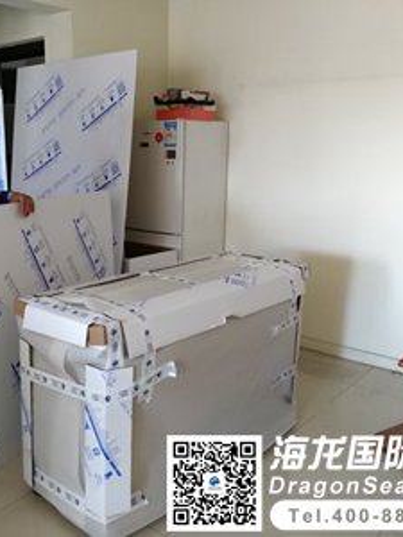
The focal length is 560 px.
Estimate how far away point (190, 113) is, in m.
3.980
